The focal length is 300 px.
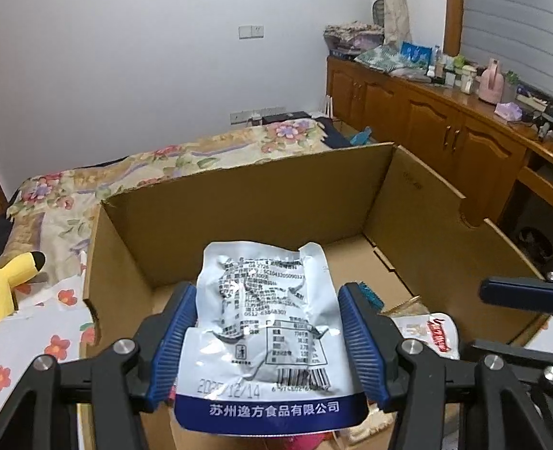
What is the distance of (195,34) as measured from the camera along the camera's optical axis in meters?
1.49

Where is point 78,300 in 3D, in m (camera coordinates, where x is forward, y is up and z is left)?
(0.569, -0.184, 0.466)

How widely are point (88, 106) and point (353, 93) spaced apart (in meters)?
1.75

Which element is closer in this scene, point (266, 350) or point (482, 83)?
point (266, 350)

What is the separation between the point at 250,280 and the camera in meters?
0.12

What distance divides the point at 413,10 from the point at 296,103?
114.0 centimetres

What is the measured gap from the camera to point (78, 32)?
115.6cm

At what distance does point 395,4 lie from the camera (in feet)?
4.58

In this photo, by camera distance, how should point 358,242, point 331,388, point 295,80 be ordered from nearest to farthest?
point 331,388 < point 358,242 < point 295,80

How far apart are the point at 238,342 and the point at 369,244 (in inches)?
11.33

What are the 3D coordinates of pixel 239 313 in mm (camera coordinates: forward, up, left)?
(105, -33, 14)

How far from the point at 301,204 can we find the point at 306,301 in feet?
0.64

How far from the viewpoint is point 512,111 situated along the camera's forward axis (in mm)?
935

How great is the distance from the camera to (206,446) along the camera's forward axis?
182 millimetres

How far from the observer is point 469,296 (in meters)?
0.22

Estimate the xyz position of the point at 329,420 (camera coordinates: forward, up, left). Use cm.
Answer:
(8.2, -6.6, -1.8)

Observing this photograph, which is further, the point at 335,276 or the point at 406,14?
the point at 406,14

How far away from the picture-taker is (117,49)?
1344 millimetres

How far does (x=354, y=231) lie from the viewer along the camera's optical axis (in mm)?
361

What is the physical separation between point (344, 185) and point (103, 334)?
0.26 meters

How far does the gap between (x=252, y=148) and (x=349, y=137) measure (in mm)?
911

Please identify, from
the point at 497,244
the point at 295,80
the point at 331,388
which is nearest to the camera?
the point at 331,388

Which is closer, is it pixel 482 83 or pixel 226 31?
pixel 482 83
